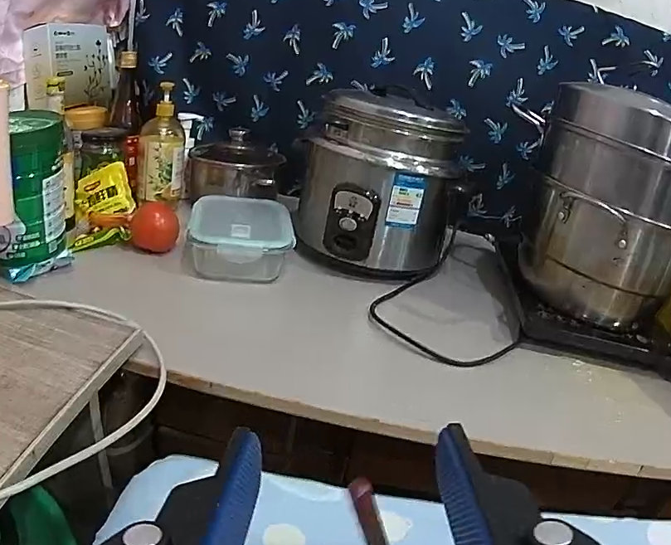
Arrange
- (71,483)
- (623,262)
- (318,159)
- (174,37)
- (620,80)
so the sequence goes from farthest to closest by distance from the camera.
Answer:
(174,37) > (620,80) > (318,159) > (623,262) > (71,483)

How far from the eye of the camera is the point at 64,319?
48.9 cm

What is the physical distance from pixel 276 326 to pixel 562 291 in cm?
39.8

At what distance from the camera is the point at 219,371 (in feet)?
1.677

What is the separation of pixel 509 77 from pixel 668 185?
428 millimetres

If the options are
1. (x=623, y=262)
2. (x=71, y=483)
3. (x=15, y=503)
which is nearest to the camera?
(x=15, y=503)

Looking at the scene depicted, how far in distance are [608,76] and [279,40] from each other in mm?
647

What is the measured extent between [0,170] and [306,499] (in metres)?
0.441

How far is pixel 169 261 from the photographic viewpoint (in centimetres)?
72.0

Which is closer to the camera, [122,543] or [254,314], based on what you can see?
[122,543]

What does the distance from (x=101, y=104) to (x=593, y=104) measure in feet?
2.924

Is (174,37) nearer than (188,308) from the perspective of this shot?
No

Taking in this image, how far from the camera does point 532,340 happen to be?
2.246ft

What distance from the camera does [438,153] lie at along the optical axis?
71.9cm

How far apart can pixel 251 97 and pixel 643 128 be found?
0.746 m

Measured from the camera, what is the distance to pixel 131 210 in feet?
2.529

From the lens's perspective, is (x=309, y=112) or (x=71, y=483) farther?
(x=309, y=112)

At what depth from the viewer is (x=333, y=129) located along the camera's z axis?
72.2 cm

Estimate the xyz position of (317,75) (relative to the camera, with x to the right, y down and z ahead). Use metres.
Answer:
(-0.037, -0.388, 0.951)

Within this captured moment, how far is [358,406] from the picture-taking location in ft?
1.632

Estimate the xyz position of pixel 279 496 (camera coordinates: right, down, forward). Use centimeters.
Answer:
(-5.0, 19.8, 42.0)

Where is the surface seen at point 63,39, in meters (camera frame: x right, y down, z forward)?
(-0.501, -0.437, 0.775)

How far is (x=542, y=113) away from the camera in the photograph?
89.7cm
